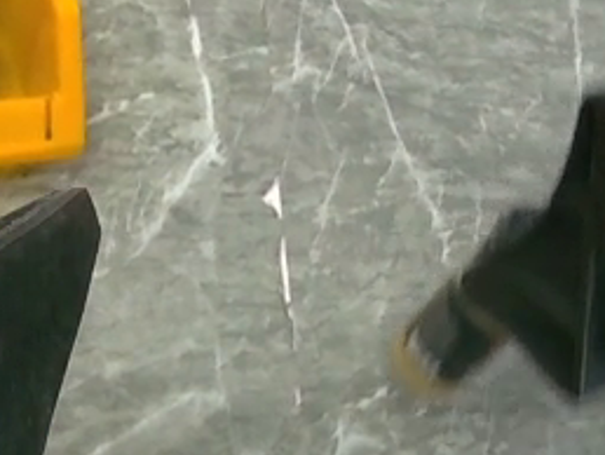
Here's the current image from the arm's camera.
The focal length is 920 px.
Between the point at (31, 214) and the point at (385, 85), the lens is nearest to the point at (31, 214).
Relative to the camera, the point at (491, 268) sits at a depth of 13.2 inches.
Of the point at (238, 181) and the point at (442, 341), the camera is farther from the point at (238, 181).
The vector from the point at (442, 341) to the point at (238, 181) has a length of 5.7 inches.
